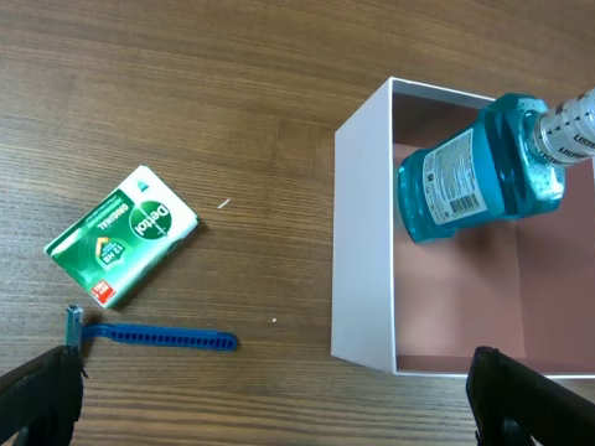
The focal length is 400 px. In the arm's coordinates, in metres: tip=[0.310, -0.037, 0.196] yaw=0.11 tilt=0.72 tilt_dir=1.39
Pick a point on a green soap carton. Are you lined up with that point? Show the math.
Green soap carton: at (118, 242)
Going straight down, the gripper lands at: (204, 331)
Gap right in the image ≈ -0.061 m
Gap up in the image ≈ 0.058 m
Image right, in the arm's axes = (cos(yaw), sin(yaw)) = (cos(0.11), sin(0.11)) = (0.994, 0.110)
Image up, in the arm's axes = (-sin(yaw), cos(yaw)) = (-0.110, 0.994)
Move = gap right × image right + gap up × image up = -0.061 × (0.994, 0.110) + 0.058 × (-0.110, 0.994) = (-0.067, 0.051) m
New position = tip + move = (0.310, -0.037) + (-0.067, 0.051) = (0.243, 0.014) m
Distance to move = √((-0.067)² + 0.051²) = 0.084 m
Lined up (within 0.02 m)? 0.084 ≥ 0.02, so no
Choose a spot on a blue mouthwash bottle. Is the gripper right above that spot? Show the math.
Blue mouthwash bottle: at (479, 180)
Going straight down, the gripper lands at: (204, 331)
Gap right in the image ≈ 0.164 m
Gap up in the image ≈ 0.100 m
Image right, in the arm's axes = (cos(yaw), sin(yaw)) = (cos(0.11), sin(0.11)) = (0.994, 0.110)
Image up, in the arm's axes = (-sin(yaw), cos(yaw)) = (-0.110, 0.994)
Move = gap right × image right + gap up × image up = 0.164 × (0.994, 0.110) + 0.100 × (-0.110, 0.994) = (0.152, 0.117) m
New position = tip + move = (0.310, -0.037) + (0.152, 0.117) = (0.462, 0.080) m
Distance to move = √(0.152² + 0.117²) = 0.192 m
Lined up (within 0.02 m)? 0.192 ≥ 0.02, so no
